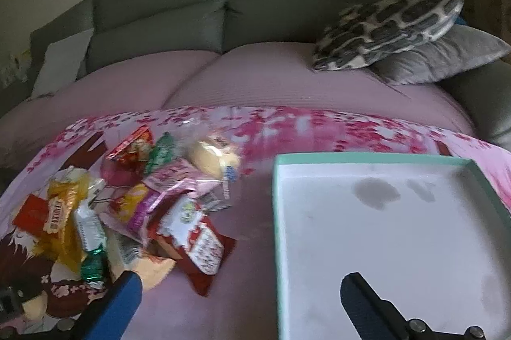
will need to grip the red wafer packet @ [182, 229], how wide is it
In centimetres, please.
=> Roughly 4.4 cm
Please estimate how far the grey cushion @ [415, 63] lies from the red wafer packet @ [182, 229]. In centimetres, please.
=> Roughly 57.2 cm
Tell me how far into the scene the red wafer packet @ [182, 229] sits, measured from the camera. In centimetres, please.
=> Roughly 18.1 cm
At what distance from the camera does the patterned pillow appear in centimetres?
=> Roughly 31.0 cm
